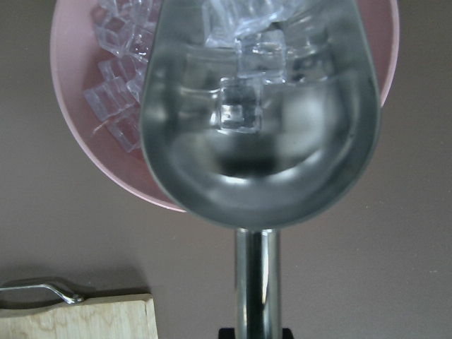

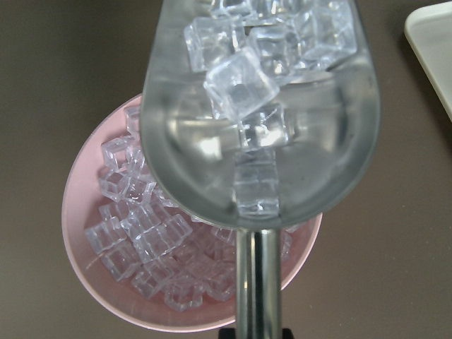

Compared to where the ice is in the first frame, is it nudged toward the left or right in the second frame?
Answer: Right.
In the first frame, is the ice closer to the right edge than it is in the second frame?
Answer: No.
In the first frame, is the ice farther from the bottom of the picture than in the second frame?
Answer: No.
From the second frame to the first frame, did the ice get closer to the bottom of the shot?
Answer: Yes.
